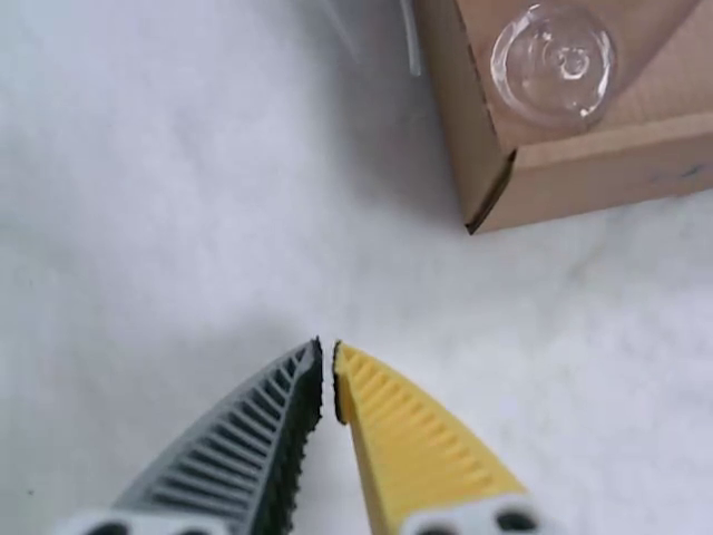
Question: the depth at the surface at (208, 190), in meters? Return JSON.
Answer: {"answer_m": 0.159}

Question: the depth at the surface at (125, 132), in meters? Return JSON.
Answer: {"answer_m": 0.164}

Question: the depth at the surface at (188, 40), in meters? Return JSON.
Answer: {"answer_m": 0.168}

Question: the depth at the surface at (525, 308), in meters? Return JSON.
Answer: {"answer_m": 0.147}

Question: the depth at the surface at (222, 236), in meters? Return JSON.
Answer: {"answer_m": 0.157}

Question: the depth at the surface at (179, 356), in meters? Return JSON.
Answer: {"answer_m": 0.152}

